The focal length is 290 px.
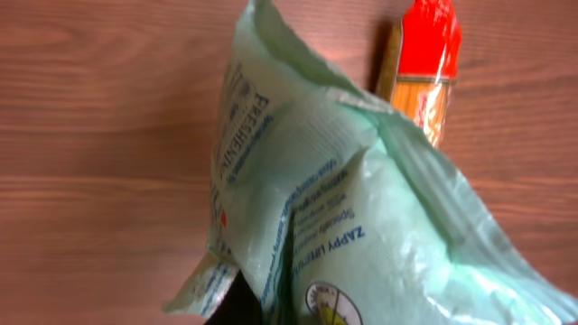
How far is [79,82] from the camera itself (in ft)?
0.79

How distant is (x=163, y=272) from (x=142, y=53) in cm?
20.4

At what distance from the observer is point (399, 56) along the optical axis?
231 millimetres

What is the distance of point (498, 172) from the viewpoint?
31.5 cm

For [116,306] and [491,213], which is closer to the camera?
[116,306]

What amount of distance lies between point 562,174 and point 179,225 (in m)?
0.42

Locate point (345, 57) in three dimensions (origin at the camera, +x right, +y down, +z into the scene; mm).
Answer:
(50, -96, 265)

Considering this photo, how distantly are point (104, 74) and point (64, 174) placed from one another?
0.10m

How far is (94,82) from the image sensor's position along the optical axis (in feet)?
0.79

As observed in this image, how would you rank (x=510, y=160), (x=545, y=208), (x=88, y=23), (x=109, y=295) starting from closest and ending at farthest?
(x=88, y=23) < (x=109, y=295) < (x=510, y=160) < (x=545, y=208)

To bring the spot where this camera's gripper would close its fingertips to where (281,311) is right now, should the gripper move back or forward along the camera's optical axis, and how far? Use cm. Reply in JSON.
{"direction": "back", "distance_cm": 3.2}

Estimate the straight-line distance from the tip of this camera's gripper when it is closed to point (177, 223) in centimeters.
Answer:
21.4

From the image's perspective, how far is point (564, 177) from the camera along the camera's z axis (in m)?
0.33

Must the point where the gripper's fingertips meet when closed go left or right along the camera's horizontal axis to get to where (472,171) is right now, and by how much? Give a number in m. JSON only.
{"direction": "right", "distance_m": 0.195}

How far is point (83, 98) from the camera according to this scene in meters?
0.24

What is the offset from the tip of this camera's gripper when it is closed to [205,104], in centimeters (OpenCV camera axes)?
(-7.4, -8.6, 16.2)

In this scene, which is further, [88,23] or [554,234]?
[554,234]

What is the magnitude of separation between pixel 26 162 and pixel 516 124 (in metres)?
0.47

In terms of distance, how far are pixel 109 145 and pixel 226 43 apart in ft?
0.44

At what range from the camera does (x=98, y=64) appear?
239mm

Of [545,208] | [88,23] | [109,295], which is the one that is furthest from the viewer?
[545,208]

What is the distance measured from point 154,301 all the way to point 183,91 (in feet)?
0.70

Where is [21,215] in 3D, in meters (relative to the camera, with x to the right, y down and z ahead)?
(-0.239, 0.046, 0.258)

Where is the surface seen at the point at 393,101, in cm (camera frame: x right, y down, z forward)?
(8.4, -5.1, 23.9)

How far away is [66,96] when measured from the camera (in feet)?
0.79

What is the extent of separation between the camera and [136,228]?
275 millimetres
